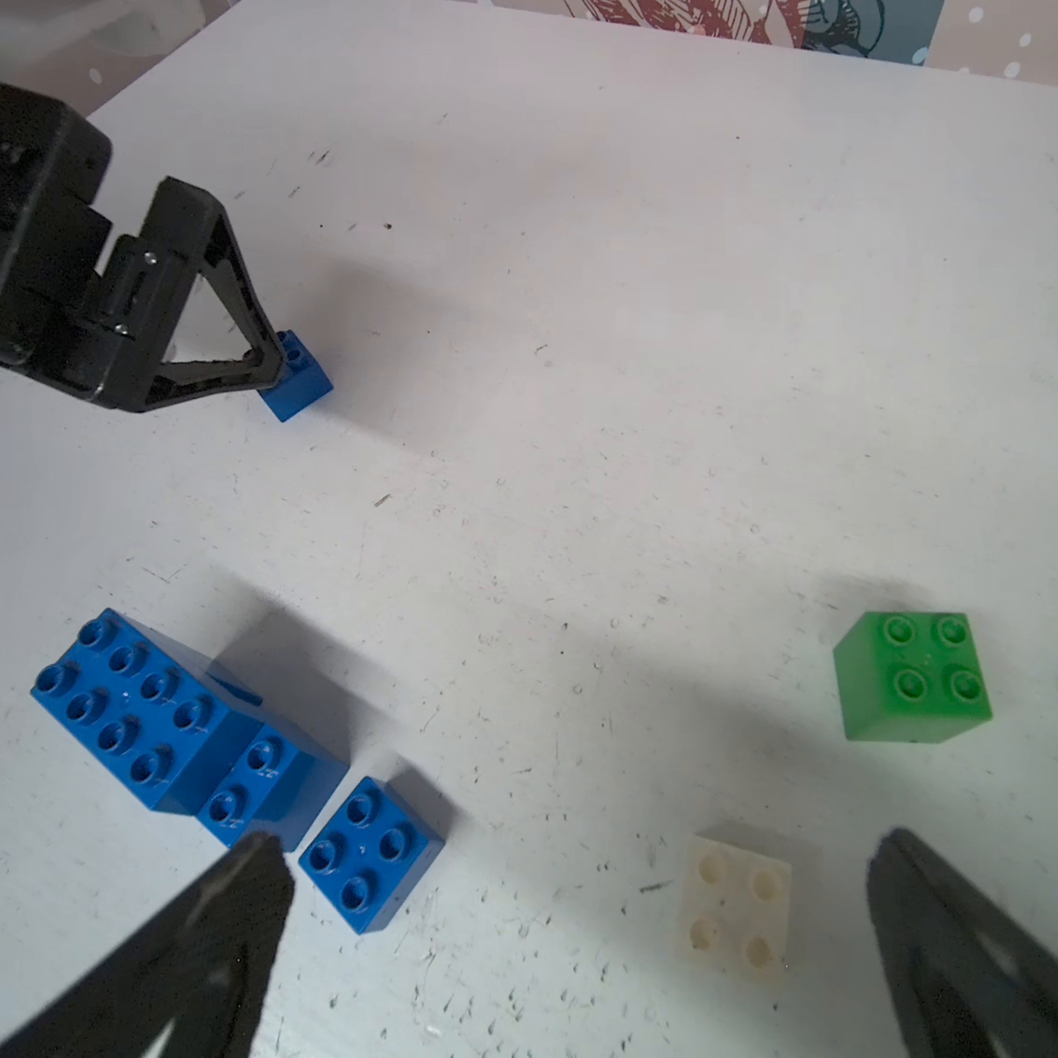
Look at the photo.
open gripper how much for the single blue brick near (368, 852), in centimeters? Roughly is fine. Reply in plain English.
To grasp the single blue brick near (368, 852), the gripper must open about 3 centimeters.
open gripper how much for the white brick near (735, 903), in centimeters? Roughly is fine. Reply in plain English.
To grasp the white brick near (735, 903), the gripper must open about 3 centimeters.
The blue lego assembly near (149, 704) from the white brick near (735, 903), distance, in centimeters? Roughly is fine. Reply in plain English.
The straight-line distance between the blue lego assembly near (149, 704) and the white brick near (735, 903) is 19 centimeters.
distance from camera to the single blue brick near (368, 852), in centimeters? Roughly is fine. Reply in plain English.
From the viewpoint of this photo, the single blue brick near (368, 852) is 19 centimeters away.
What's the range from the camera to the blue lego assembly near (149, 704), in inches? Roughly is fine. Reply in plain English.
The distance from the camera to the blue lego assembly near (149, 704) is 7 inches.
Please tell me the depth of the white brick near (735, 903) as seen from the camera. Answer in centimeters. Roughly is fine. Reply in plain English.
The z-distance from the camera to the white brick near (735, 903) is 18 centimeters.
